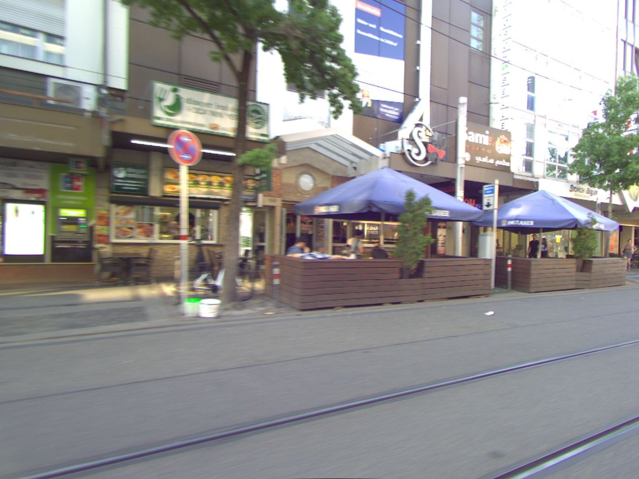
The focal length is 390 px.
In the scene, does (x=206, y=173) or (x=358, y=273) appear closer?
(x=358, y=273)

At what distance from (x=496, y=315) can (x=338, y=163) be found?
8.30m

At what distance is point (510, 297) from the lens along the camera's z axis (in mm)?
9776

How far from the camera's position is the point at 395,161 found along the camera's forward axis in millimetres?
12389

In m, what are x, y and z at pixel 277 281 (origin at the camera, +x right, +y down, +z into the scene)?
(-0.90, 0.88, 8.66)

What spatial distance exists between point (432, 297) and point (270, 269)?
3.99 metres

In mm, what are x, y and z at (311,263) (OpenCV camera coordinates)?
(-155, 466, 8042)

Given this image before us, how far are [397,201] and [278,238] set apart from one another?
5.49 m

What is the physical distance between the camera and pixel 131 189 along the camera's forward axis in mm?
11126

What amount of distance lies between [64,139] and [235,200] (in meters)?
3.70

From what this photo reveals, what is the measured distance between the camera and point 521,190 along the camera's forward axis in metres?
17.3

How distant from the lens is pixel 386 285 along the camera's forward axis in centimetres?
895

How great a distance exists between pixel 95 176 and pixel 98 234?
1496 millimetres

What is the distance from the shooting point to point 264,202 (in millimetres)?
13134

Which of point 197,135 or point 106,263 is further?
point 106,263

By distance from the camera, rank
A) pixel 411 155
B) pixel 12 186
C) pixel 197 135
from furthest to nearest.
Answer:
pixel 411 155, pixel 12 186, pixel 197 135

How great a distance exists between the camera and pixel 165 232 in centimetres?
1328

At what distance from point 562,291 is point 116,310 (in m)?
11.6

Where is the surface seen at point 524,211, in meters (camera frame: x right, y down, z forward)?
(7.40, -0.98, 13.83)

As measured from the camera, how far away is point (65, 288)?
9008 mm

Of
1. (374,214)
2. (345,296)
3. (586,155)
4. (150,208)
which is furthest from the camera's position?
(586,155)

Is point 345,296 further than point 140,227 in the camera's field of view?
No

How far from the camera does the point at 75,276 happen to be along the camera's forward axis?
10.6m
